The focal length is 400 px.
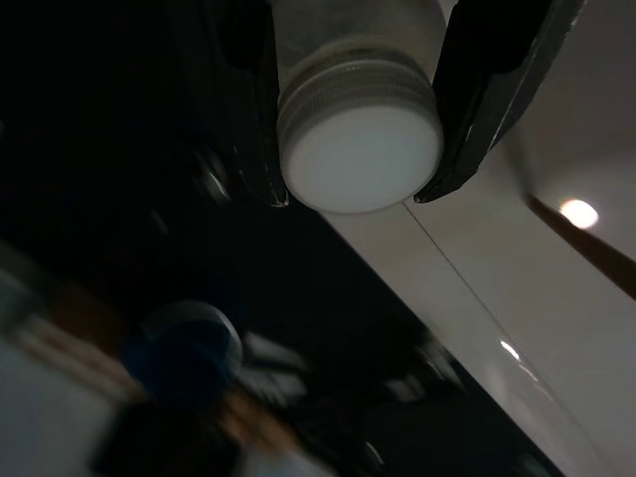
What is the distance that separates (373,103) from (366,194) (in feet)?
0.078

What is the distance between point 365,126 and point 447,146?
0.059ft

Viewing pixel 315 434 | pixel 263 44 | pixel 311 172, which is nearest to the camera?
pixel 263 44

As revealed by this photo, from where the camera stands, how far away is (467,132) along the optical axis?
0.072 m

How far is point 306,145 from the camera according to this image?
0.260 feet

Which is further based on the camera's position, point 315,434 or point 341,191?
point 315,434

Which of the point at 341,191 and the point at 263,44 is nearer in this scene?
the point at 263,44

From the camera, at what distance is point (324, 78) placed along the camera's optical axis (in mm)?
72

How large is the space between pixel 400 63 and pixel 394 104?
11mm

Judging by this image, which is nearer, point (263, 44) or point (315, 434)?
point (263, 44)

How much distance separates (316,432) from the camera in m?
0.896

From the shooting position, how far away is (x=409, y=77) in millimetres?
72

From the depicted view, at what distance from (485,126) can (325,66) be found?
0.031m

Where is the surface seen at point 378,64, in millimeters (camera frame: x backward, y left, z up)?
(-72, -11, 34)

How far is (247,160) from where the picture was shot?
77mm

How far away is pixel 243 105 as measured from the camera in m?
0.065

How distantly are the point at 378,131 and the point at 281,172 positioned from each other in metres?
0.025

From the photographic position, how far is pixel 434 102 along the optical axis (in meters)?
0.074

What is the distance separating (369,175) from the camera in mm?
83

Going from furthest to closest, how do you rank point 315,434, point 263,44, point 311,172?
point 315,434 → point 311,172 → point 263,44

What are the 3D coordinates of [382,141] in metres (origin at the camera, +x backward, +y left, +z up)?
(-0.075, -0.012, 0.020)

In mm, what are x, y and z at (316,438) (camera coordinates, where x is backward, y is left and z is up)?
(-908, 6, -446)
